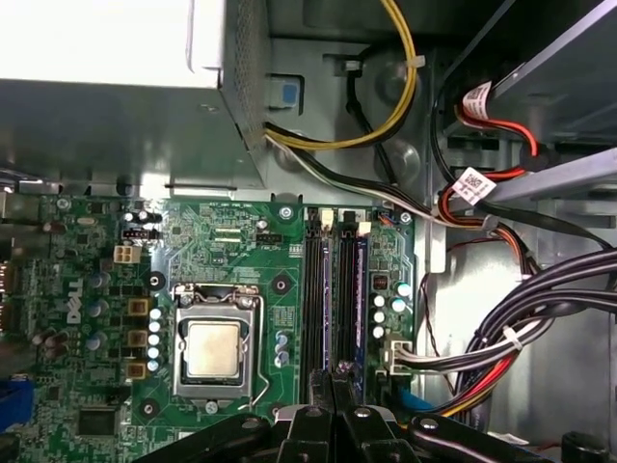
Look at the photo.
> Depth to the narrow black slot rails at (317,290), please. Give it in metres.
0.23 meters
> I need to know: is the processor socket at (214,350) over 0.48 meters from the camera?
No
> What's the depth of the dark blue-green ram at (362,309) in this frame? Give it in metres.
0.22 meters
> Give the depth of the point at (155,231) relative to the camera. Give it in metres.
0.23 meters
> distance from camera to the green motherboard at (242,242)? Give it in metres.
0.23 meters
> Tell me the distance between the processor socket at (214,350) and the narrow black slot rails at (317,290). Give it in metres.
0.07 meters
